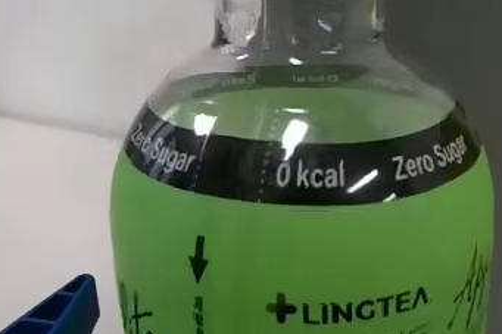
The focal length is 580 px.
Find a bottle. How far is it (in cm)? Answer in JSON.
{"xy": [303, 261], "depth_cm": 7.1}
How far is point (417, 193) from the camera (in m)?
0.075
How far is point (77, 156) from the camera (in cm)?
50.5
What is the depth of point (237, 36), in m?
0.086
